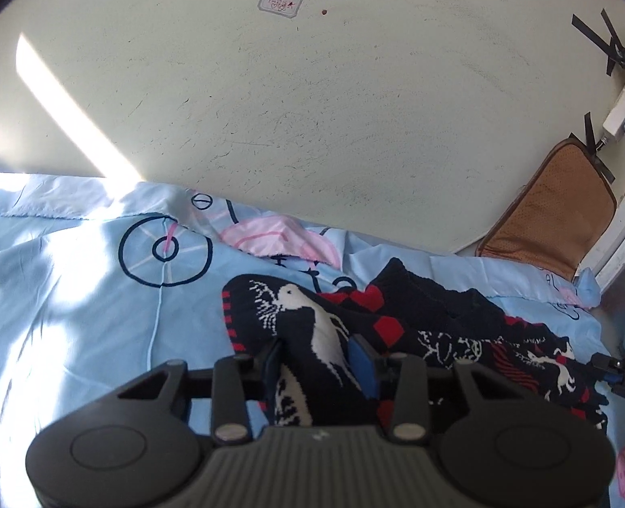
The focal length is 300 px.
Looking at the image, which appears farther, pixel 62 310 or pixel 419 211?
pixel 419 211

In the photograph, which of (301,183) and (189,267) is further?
(301,183)

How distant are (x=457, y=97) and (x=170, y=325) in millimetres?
332

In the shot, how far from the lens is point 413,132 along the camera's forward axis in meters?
0.285

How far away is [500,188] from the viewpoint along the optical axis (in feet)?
1.119

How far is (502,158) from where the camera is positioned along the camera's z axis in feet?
1.017

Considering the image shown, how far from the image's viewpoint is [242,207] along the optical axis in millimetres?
301

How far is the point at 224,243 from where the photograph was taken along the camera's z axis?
243 millimetres

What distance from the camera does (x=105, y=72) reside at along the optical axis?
192mm

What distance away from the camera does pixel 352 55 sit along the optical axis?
0.227 meters

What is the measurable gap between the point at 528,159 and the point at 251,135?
0.348m

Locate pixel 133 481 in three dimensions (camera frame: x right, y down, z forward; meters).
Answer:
(-0.035, 0.042, 0.037)

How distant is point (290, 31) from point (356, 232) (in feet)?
0.759

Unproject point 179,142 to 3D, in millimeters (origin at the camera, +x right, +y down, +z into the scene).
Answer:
(-129, -110, 259)

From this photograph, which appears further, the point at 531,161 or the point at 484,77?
the point at 531,161

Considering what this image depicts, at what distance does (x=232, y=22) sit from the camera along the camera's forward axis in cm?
19.3

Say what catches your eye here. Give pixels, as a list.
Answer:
- reindeer-patterned sock (313, 330)

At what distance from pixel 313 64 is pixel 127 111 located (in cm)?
18.0
